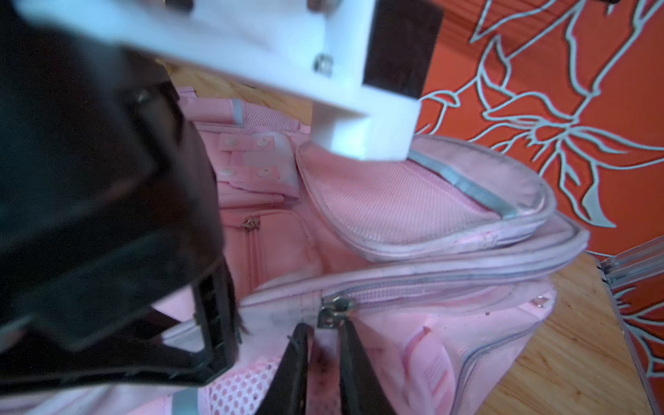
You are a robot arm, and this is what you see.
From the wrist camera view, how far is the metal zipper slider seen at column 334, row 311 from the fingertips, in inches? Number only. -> 0.4
